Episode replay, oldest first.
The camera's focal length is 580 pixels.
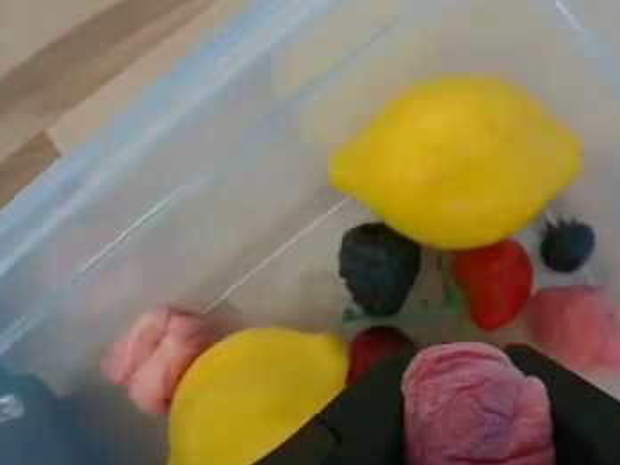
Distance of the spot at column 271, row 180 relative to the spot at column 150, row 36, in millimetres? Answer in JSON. {"answer_mm": 57}
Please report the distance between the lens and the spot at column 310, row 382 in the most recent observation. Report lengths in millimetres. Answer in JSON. {"answer_mm": 146}
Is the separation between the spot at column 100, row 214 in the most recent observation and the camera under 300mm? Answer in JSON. {"answer": true}
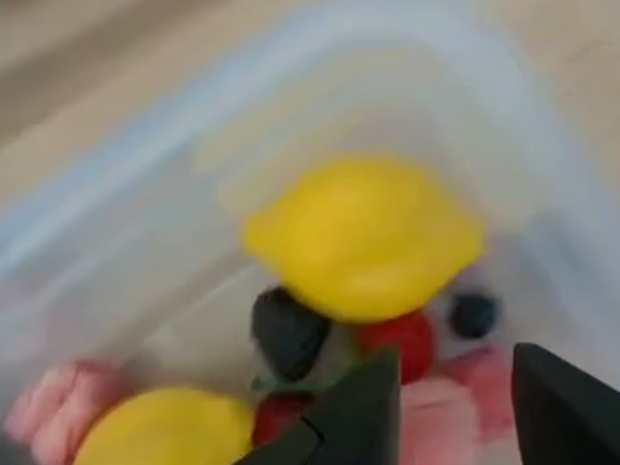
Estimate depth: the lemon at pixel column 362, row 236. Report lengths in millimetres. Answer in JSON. {"answer_mm": 142}
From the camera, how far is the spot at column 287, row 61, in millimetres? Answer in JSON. {"answer_mm": 181}
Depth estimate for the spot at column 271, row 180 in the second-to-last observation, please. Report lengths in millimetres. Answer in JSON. {"answer_mm": 181}
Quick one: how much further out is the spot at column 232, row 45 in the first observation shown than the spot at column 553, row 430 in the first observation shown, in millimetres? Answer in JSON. {"answer_mm": 114}
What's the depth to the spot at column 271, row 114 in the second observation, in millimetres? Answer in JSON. {"answer_mm": 182}
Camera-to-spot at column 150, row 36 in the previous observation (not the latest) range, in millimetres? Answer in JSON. {"answer_mm": 187}
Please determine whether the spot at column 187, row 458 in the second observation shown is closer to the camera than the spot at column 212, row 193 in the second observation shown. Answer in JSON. {"answer": true}
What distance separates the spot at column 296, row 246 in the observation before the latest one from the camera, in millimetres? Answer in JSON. {"answer_mm": 179}
